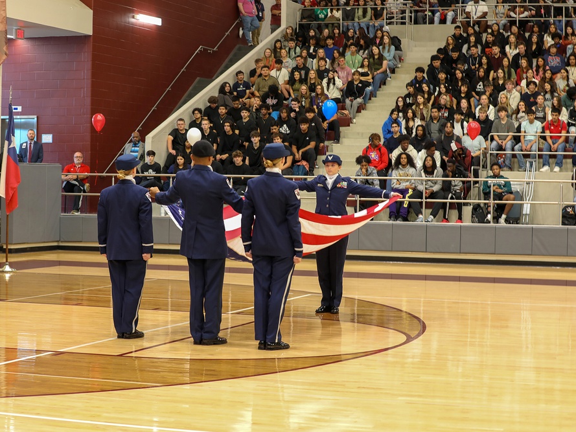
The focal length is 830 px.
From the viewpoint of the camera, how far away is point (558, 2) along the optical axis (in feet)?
75.4

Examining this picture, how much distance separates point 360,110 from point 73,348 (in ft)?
46.7

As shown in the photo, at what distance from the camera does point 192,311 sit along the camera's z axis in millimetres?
8034

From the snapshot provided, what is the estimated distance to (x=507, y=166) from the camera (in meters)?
17.2

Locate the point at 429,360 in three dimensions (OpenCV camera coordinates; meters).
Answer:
(1.23, 1.26, 7.25)

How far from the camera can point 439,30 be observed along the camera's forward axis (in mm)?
23703

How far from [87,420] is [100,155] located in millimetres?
16580

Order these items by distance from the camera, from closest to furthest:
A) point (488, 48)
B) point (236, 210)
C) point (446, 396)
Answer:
point (446, 396) < point (236, 210) < point (488, 48)

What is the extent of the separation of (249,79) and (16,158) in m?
8.35

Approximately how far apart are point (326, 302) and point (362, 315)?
0.45 m

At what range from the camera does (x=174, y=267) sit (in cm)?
1495

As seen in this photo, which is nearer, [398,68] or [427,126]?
[427,126]

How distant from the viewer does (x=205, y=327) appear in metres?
7.95

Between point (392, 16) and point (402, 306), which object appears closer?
point (402, 306)

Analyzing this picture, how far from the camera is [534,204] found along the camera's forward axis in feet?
54.9

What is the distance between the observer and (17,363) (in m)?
6.99

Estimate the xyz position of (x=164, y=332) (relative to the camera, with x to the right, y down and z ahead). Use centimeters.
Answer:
(-127, 120, 861)

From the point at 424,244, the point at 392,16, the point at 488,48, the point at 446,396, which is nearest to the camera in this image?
the point at 446,396

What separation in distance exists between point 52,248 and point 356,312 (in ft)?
33.7

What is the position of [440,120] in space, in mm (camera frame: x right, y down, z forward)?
(3260, -2039, 17839)

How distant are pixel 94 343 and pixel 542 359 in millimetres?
4133

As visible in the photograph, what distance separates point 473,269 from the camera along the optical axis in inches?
598

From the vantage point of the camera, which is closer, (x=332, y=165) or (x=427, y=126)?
(x=332, y=165)
